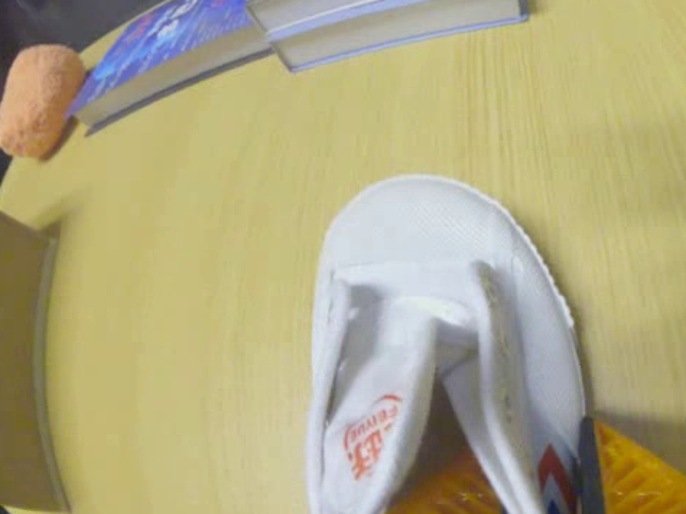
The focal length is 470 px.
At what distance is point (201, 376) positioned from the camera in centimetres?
24.3

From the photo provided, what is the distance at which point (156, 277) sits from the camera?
0.29 metres

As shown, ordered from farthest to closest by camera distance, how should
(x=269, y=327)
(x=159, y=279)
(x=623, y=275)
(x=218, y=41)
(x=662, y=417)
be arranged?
(x=218, y=41) > (x=159, y=279) > (x=269, y=327) > (x=623, y=275) > (x=662, y=417)

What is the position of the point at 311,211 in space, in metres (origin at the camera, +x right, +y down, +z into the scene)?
(-0.018, -0.027, 0.251)

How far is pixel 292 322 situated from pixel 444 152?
0.12 meters

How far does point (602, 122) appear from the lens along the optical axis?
194mm

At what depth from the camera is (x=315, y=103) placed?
29.0 centimetres

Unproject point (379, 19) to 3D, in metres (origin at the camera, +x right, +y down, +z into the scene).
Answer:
(0.008, -0.170, 0.270)

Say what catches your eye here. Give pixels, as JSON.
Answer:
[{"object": "white canvas high-top shoe", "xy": [431, 340]}]

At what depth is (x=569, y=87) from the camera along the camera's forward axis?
0.21m

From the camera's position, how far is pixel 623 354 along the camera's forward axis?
0.15 m

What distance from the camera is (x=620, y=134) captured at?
0.19m

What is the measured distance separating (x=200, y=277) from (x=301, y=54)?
7.01 inches

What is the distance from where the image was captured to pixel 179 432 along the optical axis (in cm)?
23.7

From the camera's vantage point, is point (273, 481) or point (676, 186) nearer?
point (676, 186)

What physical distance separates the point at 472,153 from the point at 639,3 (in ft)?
0.55

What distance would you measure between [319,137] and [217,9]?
0.722ft

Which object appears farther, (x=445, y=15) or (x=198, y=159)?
(x=198, y=159)
